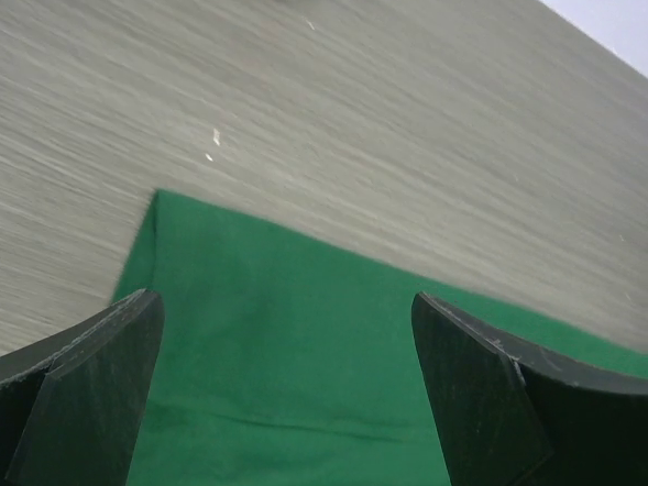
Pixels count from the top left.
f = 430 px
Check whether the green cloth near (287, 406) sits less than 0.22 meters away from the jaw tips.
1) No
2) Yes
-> 2) Yes
